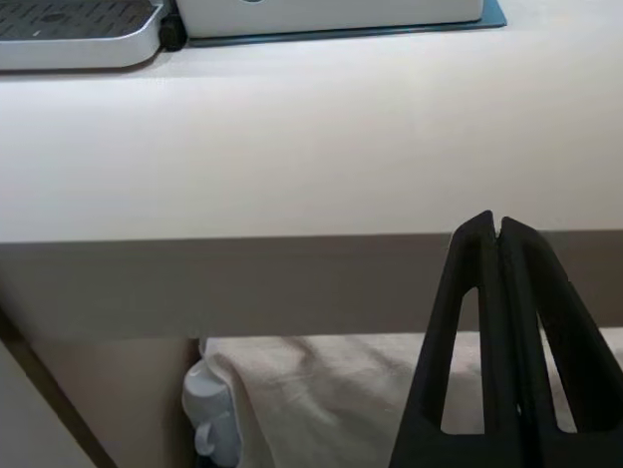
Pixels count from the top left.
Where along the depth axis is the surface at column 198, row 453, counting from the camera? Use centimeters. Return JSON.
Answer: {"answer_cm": 81.4}
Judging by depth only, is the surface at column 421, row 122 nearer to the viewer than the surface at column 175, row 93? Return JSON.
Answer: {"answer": true}
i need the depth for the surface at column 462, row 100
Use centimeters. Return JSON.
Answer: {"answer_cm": 50.4}
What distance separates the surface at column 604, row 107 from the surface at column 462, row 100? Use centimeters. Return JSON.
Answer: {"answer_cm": 11.1}
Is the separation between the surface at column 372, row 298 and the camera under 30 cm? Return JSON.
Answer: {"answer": false}
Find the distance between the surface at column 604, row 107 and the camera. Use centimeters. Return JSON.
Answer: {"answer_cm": 47.2}
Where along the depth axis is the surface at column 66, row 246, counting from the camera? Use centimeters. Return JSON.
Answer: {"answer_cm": 43.7}
